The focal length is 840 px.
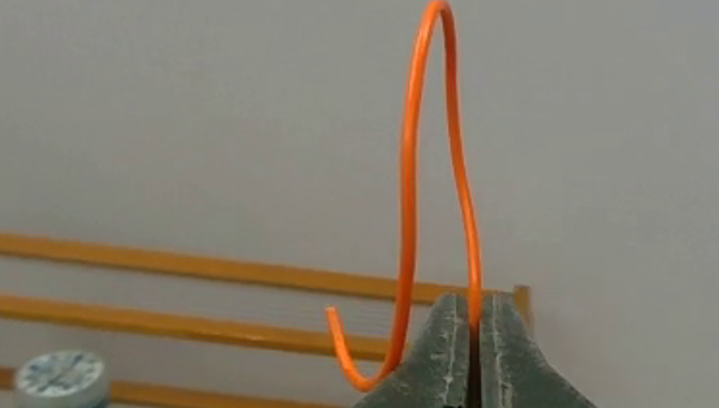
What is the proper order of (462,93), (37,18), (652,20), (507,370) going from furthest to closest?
1. (37,18)
2. (462,93)
3. (652,20)
4. (507,370)

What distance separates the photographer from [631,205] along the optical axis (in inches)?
25.84

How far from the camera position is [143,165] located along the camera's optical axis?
0.764 metres

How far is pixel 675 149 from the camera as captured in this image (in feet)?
2.063

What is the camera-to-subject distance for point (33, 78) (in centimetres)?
76.1

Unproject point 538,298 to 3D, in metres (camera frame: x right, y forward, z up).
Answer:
(0.154, 0.707, -0.081)

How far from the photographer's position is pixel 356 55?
66.8 centimetres

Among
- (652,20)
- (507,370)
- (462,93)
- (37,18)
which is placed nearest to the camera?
(507,370)

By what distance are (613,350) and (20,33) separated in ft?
1.871

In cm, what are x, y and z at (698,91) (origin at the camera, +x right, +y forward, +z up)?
(25.6, 60.5, 8.5)

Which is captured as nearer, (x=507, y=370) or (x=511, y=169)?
(x=507, y=370)

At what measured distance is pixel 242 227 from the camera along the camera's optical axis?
2.497ft

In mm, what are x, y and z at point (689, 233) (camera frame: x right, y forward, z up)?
(268, 652, -23)

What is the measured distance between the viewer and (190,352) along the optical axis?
789 mm

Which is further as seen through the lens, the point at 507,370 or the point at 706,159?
the point at 706,159

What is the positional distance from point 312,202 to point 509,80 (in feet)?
0.662

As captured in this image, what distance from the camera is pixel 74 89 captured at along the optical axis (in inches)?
29.68

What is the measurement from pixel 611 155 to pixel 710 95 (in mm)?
88

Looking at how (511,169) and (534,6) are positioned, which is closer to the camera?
(534,6)

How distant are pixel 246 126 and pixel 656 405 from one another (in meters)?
0.434

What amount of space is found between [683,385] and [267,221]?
0.394m

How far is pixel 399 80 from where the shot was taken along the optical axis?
2.190ft

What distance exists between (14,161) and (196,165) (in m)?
0.175
